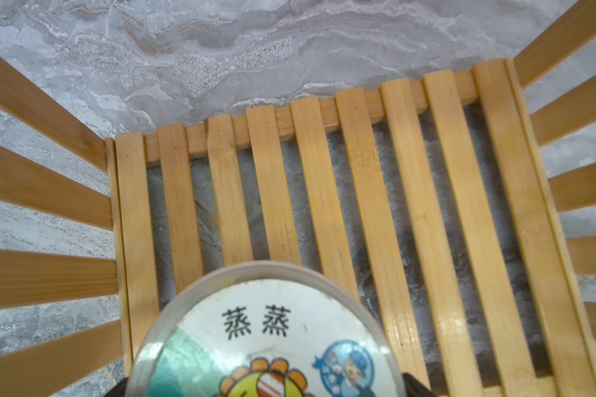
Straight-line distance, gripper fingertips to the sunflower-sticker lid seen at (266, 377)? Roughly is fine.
Something like 3 centimeters.
